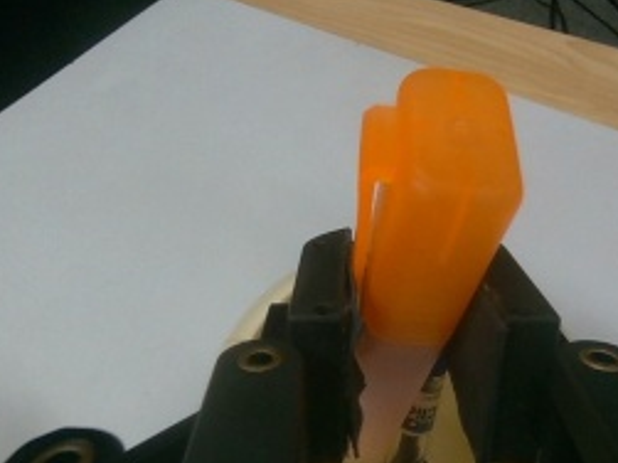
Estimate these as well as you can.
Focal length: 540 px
1. how far away is the surface at (587, 456) from the camera in this shot
5.7 centimetres
2. Ranking the surface at (67, 188) and the surface at (434, 193) by distance from the camera, which comes out farther?
The surface at (67, 188)
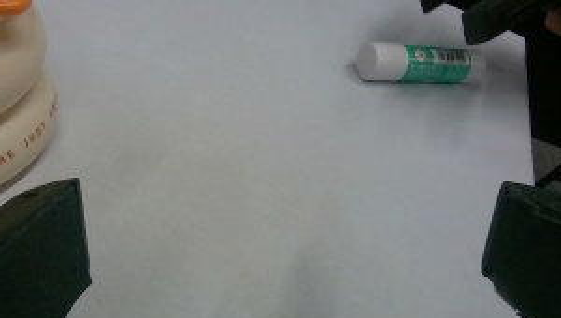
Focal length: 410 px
3. how far away is the surface at (36, 178) from the camera in this shot
17.2 centimetres
4. Ranking the surface at (230, 309) and the surface at (131, 86) by distance from the camera, which comes out farther?
The surface at (131, 86)
